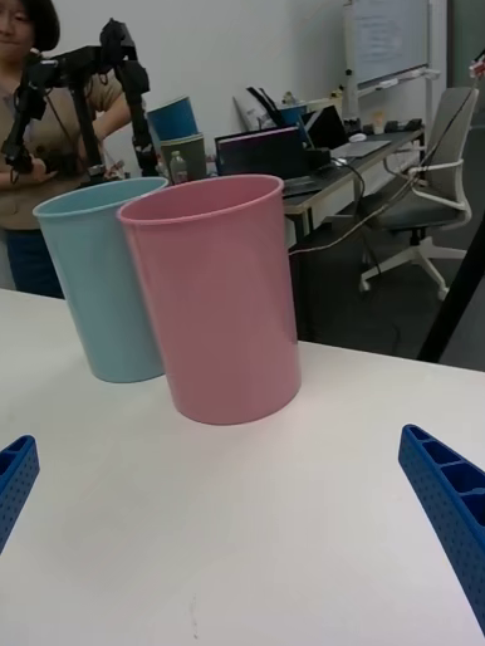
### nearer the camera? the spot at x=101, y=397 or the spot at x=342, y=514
The spot at x=342, y=514, it seems.

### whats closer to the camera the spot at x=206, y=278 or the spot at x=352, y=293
The spot at x=206, y=278, by the look of it.

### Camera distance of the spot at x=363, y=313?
I'd say 230.9cm.

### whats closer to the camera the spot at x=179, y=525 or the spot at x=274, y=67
The spot at x=179, y=525 is nearer.

